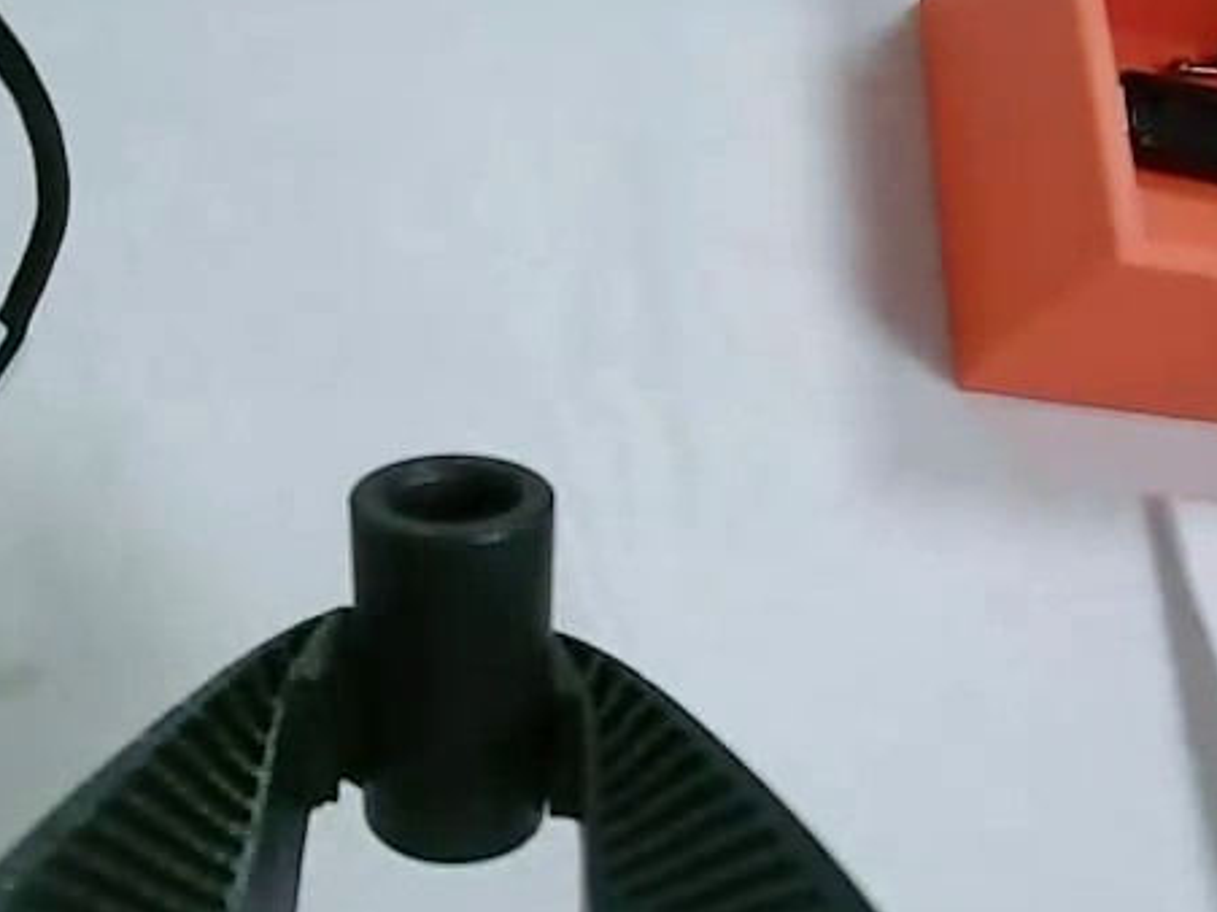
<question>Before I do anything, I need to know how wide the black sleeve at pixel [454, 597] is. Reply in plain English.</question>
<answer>The estimated width of the black sleeve at pixel [454, 597] is 2.3 cm.</answer>
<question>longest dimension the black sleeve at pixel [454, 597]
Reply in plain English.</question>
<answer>The length of the black sleeve at pixel [454, 597] is about 4.4 cm.</answer>
